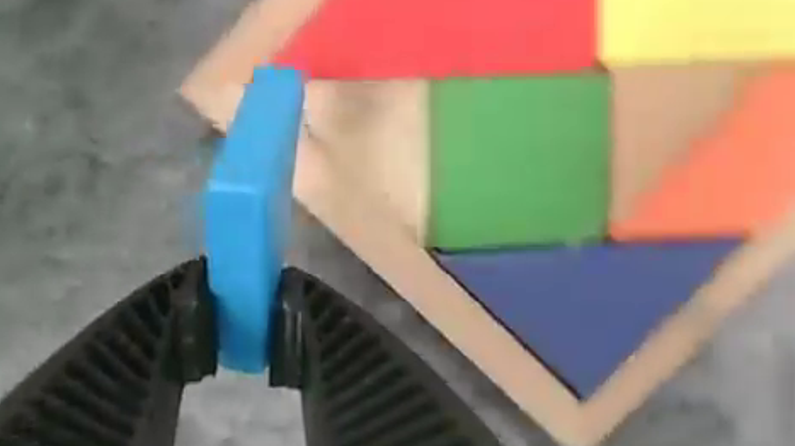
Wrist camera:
For a 6 cm opening, is the green square narrow enough? Reply YES or NO. -> YES
